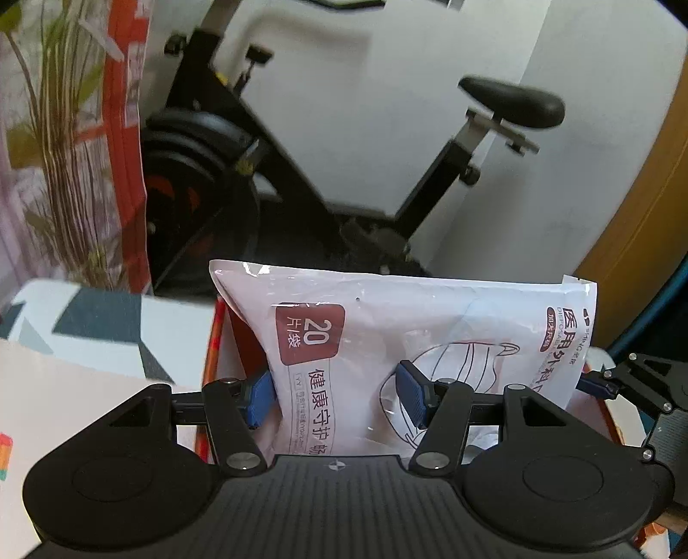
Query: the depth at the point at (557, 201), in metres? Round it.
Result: 0.62 m.
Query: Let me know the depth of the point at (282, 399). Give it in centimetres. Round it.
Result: 13 cm.
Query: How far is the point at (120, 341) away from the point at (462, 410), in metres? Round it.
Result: 0.31 m.
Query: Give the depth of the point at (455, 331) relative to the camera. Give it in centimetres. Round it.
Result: 15 cm.
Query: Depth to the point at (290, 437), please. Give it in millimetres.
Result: 142 mm.
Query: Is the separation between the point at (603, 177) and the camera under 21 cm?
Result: Nope.
